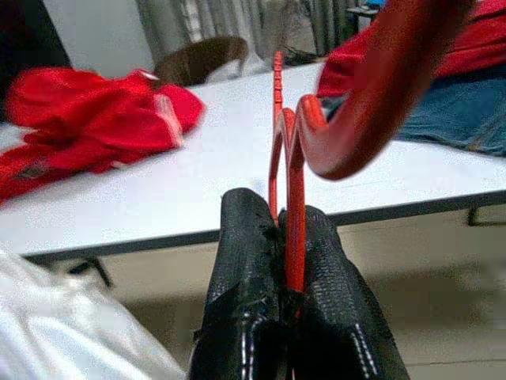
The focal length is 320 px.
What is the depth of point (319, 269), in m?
0.064
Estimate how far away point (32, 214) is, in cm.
41.5
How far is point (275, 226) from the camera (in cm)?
7.6
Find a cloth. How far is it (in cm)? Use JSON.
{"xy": [96, 124], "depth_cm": 49.0}
